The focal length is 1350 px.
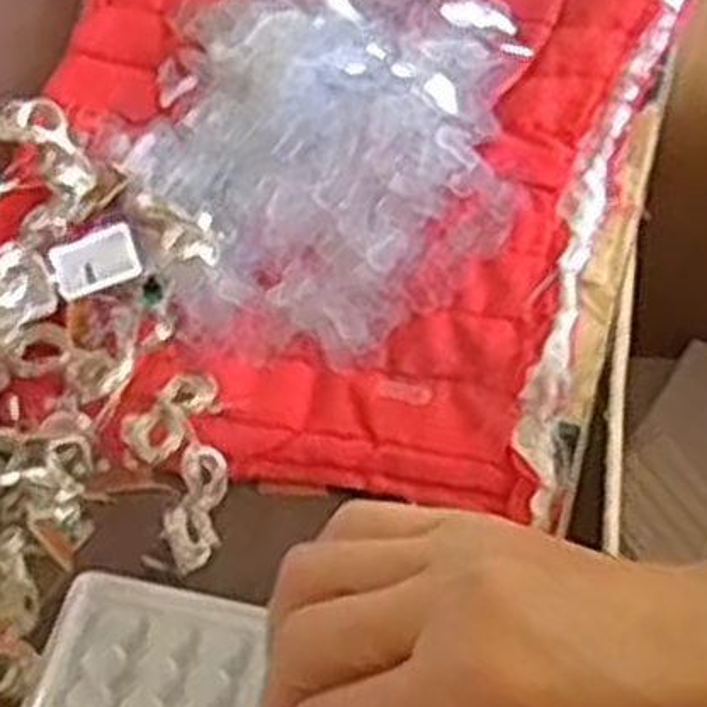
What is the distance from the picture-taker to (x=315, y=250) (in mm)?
470

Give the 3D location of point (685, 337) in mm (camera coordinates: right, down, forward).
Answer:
(292, -14, 1180)

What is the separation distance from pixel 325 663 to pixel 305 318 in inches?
6.16

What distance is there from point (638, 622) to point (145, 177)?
0.25m

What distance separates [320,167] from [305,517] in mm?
129

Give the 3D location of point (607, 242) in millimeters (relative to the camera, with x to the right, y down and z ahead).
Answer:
(91, -40, 480)

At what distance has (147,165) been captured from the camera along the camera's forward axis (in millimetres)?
487

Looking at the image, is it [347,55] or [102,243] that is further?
[347,55]

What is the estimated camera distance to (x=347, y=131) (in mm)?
483

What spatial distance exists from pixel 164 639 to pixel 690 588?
15.0cm

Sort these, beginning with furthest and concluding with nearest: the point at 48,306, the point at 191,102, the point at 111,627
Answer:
the point at 191,102
the point at 48,306
the point at 111,627

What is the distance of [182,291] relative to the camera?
1.500 feet

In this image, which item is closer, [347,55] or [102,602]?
[102,602]

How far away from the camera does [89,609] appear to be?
399 mm

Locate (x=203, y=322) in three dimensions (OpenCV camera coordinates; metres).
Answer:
(-0.051, -0.011, 0.456)

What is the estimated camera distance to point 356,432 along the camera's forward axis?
43.7cm

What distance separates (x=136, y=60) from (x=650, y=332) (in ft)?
2.49

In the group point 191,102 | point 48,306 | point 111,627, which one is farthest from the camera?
point 191,102

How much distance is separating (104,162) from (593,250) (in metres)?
0.18

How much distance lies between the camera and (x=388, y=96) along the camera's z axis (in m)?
0.49

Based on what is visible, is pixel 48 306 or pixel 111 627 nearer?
pixel 111 627

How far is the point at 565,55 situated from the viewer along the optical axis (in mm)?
515

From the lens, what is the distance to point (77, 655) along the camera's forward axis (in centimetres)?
39.3
